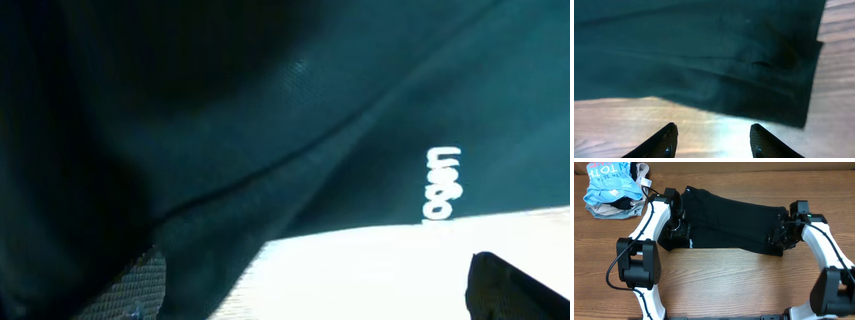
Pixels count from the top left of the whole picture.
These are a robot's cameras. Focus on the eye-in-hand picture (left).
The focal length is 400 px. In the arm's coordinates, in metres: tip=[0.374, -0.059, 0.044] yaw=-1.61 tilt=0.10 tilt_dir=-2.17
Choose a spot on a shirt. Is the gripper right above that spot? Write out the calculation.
Shirt: at (232, 65)
Going straight down, the gripper lands at: (304, 157)
Error right in the image ≈ -0.022 m
Error up in the image ≈ 0.032 m
Image right, in the arm's axes = (cos(yaw), sin(yaw)) = (cos(-1.61), sin(-1.61)) = (-0.039, -0.999)
Image up, in the arm's axes = (-sin(yaw), cos(yaw)) = (0.999, -0.039)
Move = error right * image right + error up * image up = -0.022 * (-0.039, -0.999) + 0.032 * (0.999, -0.039) = (0.033, 0.021) m
Target = tip + move = (0.374, -0.059) + (0.033, 0.021) = (0.407, -0.038) m
Distance to move = sqrt(0.033^2 + 0.021^2) = 0.039 m
Lined up (within 0.02 m)? 0.039 >= 0.02, so no
